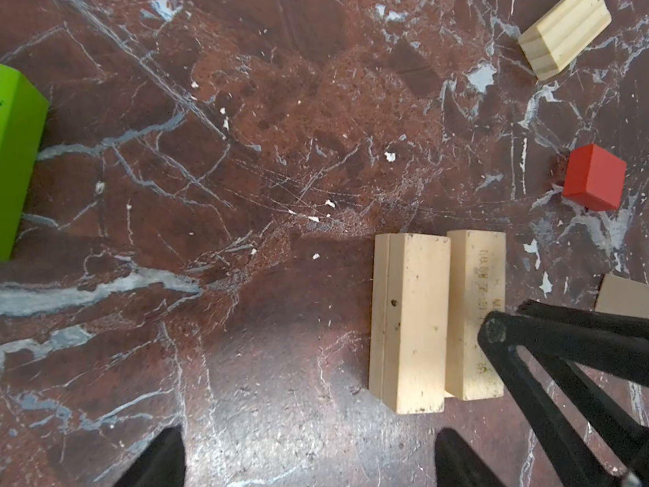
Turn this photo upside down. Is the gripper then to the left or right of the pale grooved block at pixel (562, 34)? Right.
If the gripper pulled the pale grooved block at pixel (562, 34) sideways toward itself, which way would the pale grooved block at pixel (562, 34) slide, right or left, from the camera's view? Left.
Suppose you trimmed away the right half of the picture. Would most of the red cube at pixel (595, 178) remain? No.
